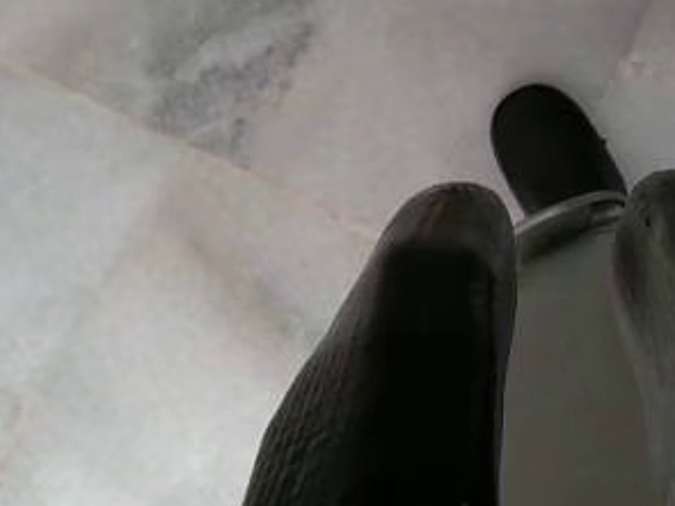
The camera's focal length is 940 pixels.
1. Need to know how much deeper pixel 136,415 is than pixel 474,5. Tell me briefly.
It's 112 mm farther away.
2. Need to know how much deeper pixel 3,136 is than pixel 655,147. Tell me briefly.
It's 103 mm farther away.
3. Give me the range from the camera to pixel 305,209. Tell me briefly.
It's roughly 682 mm from the lens.
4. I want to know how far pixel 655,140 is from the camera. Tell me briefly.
Its depth is about 617 mm.
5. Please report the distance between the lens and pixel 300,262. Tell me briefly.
Around 690 mm.
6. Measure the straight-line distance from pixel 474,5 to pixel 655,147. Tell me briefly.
Around 161 mm, point to point.
